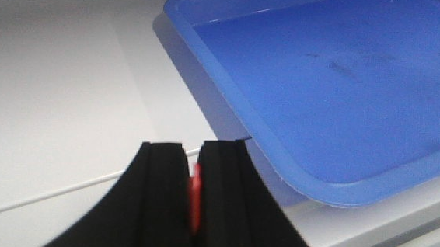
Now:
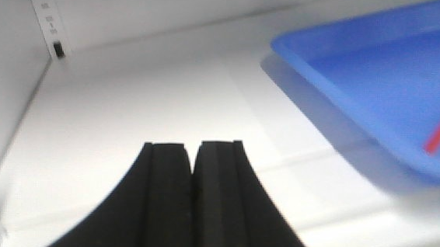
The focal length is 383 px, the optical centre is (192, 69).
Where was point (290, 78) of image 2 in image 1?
[182, 48]
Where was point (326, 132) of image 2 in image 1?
[213, 122]
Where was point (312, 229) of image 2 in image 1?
hidden
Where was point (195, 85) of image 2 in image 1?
[75, 47]
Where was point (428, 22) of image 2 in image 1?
out of view
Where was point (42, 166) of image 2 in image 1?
out of view
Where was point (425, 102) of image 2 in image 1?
[309, 90]
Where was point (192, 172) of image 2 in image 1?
on the gripper
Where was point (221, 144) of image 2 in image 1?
on the gripper
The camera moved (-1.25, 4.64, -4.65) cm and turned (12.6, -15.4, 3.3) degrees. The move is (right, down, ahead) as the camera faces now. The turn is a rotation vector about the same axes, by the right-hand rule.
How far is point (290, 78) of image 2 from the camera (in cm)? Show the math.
Match in image 1: (182, 48)
Lens distortion: small
Without the rotation = (182, 48) rotated by (-12.6, 15.4, -3.3) degrees = (289, 132)
Parallax in y = 132 - 78 = 54 px
Pixels from centre = 132 - 69 = 63 px
Depth = (focal length × move down - pixels from centre × move ahead) / parallax = (383 × 4.64 - 63 × (-4.65)) / 54 = (1777.12 - (-292.95)) / 54 = 2070.07 / 54 = 38.3 cm
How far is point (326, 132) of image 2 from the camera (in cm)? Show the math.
Match in image 1: (213, 122)
Lens distortion: small
Without the rotation = (213, 122) rotated by (-12.6, 15.4, -3.3) degrees = (331, 214)
Parallax in y = 214 - 132 = 82 px
Pixels from centre = 214 - 69 = 145 px
Depth = (focal length × move down - pixels from centre × move ahead) / parallax = (383 × 4.64 - 145 × (-4.65)) / 82 = (1777.12 - (-674.25)) / 82 = 2451.37 / 82 = 29.9 cm
